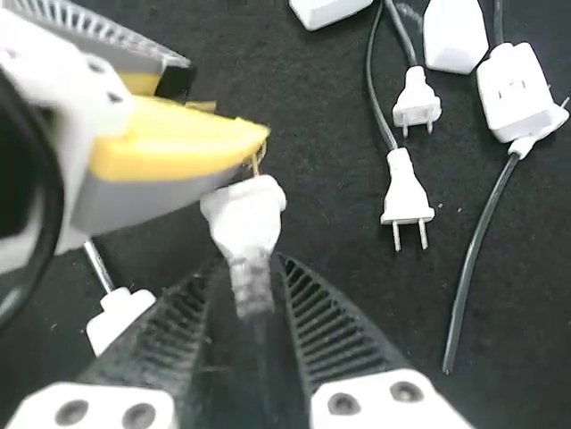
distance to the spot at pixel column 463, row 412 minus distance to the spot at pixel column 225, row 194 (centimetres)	5.9
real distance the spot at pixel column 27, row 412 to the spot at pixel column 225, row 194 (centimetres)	6.8
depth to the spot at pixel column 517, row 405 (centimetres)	18.0
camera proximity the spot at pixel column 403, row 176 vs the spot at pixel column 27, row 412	spot at pixel column 27, row 412
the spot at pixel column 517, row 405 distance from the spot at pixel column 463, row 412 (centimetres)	2.6
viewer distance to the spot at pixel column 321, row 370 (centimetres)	8.4
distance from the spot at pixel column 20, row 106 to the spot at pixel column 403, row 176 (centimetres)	17.2
